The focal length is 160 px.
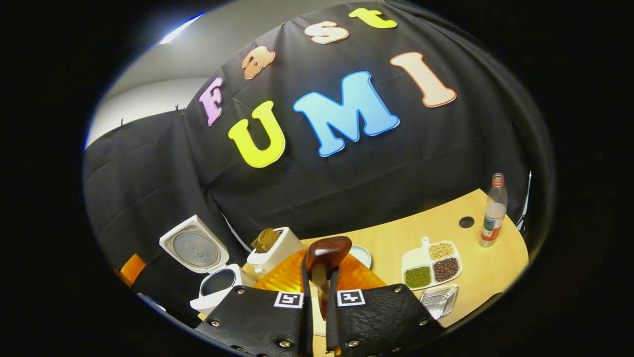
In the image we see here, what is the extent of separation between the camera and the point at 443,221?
39.0cm

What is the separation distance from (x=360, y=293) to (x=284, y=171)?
2.247 feet

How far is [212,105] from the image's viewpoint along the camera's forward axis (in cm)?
68.0

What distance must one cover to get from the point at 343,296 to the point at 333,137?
0.60m

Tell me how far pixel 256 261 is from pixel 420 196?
2.218ft

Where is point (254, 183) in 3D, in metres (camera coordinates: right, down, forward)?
(-0.327, 0.011, 0.783)

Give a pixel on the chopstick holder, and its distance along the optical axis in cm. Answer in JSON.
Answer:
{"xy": [275, 250], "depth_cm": 46.6}

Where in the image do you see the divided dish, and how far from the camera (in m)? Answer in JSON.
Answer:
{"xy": [431, 267], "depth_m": 0.267}

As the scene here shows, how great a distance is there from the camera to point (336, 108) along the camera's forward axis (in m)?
0.55

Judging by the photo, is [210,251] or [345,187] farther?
[345,187]

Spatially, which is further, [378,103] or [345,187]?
[345,187]

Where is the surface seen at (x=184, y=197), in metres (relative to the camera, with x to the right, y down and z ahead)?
(-0.850, 0.110, 0.751)

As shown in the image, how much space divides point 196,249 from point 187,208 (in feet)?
1.73

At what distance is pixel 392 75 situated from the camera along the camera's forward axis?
0.43 meters

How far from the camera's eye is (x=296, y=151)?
0.66 m

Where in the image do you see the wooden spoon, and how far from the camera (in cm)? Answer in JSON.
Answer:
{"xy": [327, 253], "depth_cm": 8.3}

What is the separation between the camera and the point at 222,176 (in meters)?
0.83

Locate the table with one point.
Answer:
(475, 267)

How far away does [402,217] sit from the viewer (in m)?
0.61

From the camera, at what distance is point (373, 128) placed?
53.7cm

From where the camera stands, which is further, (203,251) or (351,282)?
(203,251)

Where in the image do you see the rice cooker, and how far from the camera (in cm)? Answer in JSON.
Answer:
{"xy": [198, 258], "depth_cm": 39.6}
